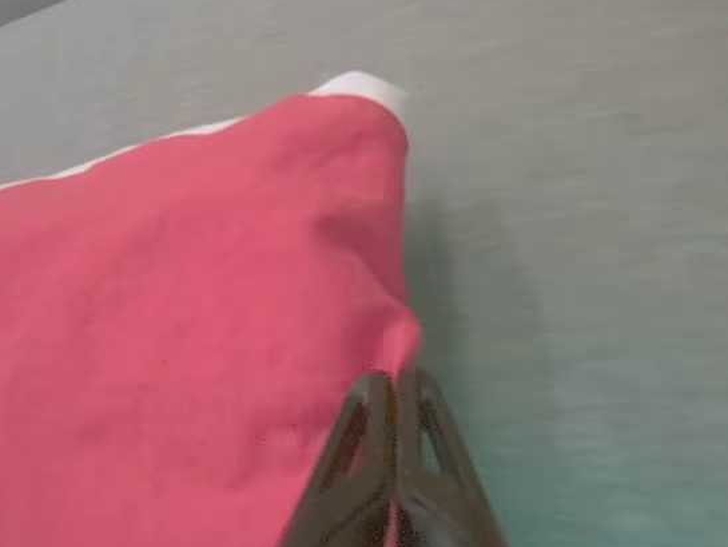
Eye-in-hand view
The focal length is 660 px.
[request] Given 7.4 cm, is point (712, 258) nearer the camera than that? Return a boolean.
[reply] False
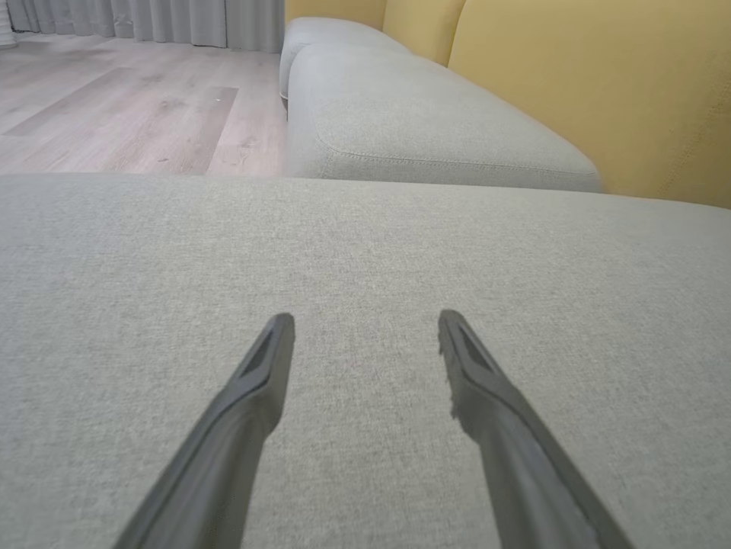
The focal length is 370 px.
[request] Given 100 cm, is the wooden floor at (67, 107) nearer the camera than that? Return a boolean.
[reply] False
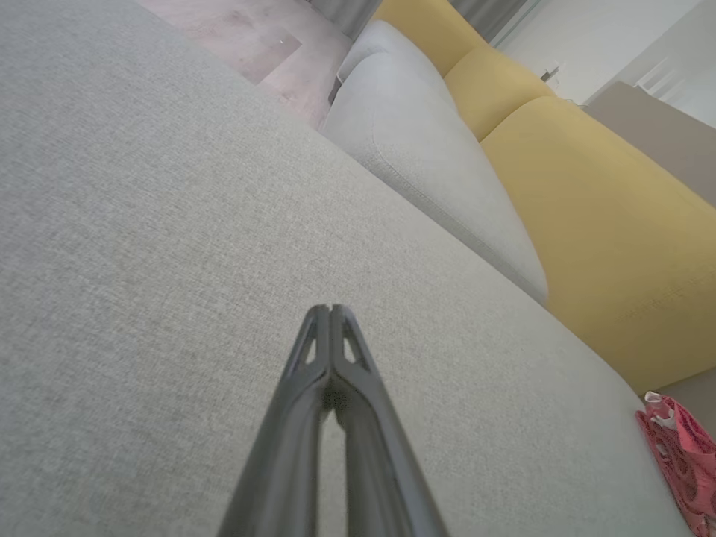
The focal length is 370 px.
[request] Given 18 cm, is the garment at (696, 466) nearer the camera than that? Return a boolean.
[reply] False
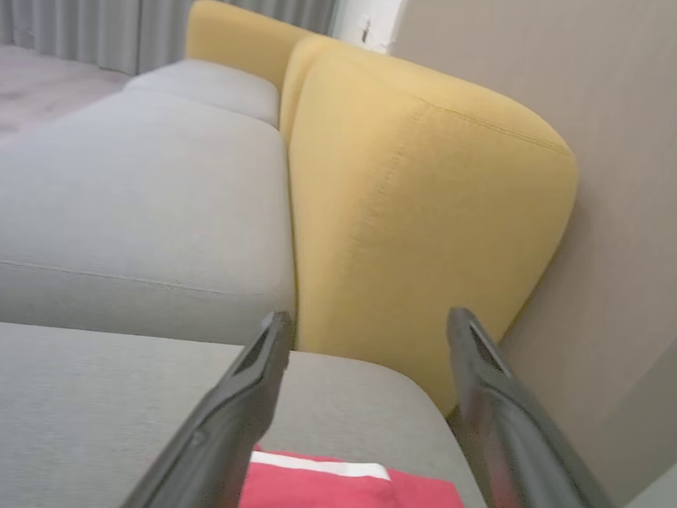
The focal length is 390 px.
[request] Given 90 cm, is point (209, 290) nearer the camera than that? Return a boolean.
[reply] True
